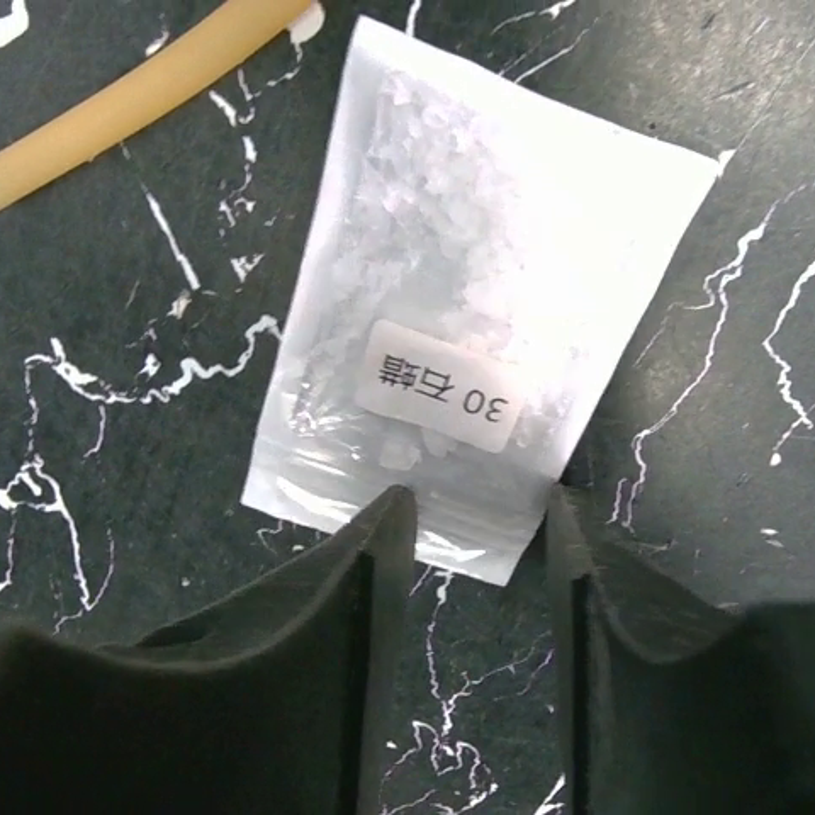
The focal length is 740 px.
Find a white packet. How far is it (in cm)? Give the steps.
Pixel: (506, 211)
Opposite edges: (302, 259), (605, 384)
Apparent span = sqrt((605 - 302)^2 + (384 - 259)^2) = 328 px
Physical span: about 5.9 cm
Depth = focal length * physical span / apparent span = 740 * 5.9 / 328 = 13.3 cm
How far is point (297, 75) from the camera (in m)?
0.114
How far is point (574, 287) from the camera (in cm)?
12.9
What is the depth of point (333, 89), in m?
0.115
